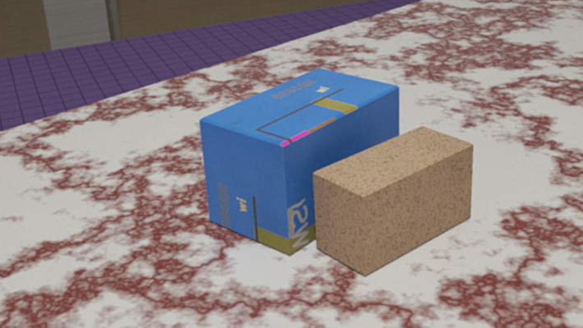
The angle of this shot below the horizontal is 26 deg.
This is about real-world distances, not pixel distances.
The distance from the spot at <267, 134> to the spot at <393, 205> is 5cm.
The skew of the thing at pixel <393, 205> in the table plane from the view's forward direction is 52 deg.
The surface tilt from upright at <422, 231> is 0 deg.
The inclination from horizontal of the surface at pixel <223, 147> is 90 deg.
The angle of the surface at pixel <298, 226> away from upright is 0 deg.
